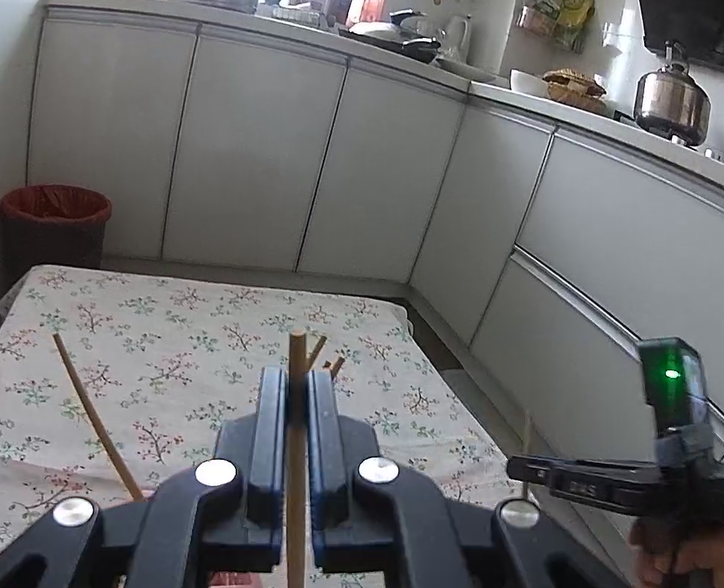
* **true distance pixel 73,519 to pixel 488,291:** 1205 millimeters
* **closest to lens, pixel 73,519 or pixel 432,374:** Pixel 73,519
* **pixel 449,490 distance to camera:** 471 millimeters
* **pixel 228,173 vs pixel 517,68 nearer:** Pixel 228,173
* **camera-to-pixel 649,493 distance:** 191 millimeters
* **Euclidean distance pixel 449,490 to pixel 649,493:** 306 millimeters
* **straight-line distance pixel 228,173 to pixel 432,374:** 778 millimeters
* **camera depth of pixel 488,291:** 1199 millimeters
